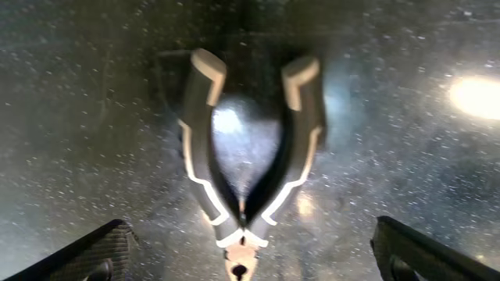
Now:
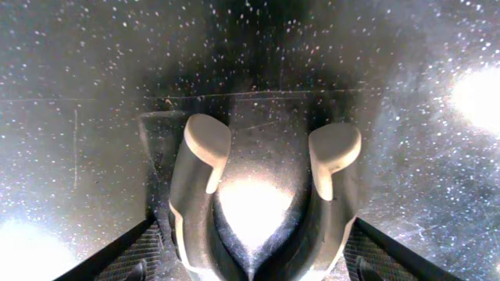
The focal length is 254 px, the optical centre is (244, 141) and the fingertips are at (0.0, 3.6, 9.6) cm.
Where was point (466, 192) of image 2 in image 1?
[405, 120]
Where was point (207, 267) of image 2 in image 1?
[208, 179]
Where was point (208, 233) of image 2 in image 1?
[208, 149]
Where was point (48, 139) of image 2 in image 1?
[84, 75]
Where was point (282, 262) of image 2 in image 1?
[266, 184]
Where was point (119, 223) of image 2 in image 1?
[134, 153]
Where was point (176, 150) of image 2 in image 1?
[183, 83]
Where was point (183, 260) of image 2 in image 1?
[189, 173]
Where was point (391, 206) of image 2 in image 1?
[349, 132]
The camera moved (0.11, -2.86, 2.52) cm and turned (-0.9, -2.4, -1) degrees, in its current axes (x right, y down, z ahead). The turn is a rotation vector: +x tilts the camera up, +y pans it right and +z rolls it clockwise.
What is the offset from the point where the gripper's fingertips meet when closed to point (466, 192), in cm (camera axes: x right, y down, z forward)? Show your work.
Same point in image 1: (405, 120)
Lens distortion: small
With the camera's turn undone = (405, 120) rotated by (0.9, 2.4, 1) degrees = (421, 118)
Shift in y = 118 - 192 = -74 px
Pixels from centre = 118 - 141 = -23 px
Depth = (focal length * move down - pixels from centre * move ahead) / shift = (254 * (-2.86) - (-23) * 2.52) / (-74) = (-726.44 - (-57.96)) / (-74) = -668.48 / (-74) = 9.0 cm
Right of the camera = (x - centre x) * depth / focal length = (466 - 244) * 9.0 / 254 = 7.9 cm
Down from the camera = (y - centre y) * depth / focal length = (192 - 141) * 9.0 / 254 = 1.8 cm
Offset = (right, down, depth) - fingertips = (7.9, 1.8, 9.0) - (0.0, 3.6, 9.6) = (7.9, -1.8, -0.6) cm
Between the fingers? no
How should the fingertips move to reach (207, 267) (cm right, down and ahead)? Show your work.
Same point in image 1: (208, 179)
Lens distortion: small
With the camera's turn undone = (208, 179) rotated by (0.9, 2.4, 1) degrees = (218, 174)
Shift in y = 174 - 267 = -93 px
Pixels from centre = 174 - 141 = 33 px
Depth = (focal length * move down - pixels from centre * move ahead) / shift = (254 * (-2.86) - 33 * 2.52) / (-93) = (-726.44 - 83.16) / (-93) = -809.6 / (-93) = 8.7 cm
Right of the camera = (x - centre x) * depth / focal length = (207 - 244) * 8.7 / 254 = -1.3 cm
Down from the camera = (y - centre y) * depth / focal length = (267 - 141) * 8.7 / 254 = 4.3 cm
Offset = (right, down, depth) - fingertips = (-1.3, 4.3, 8.7) - (0.0, 3.6, 9.6) = (-1.3, 0.7, -0.9) cm
Between the fingers? yes
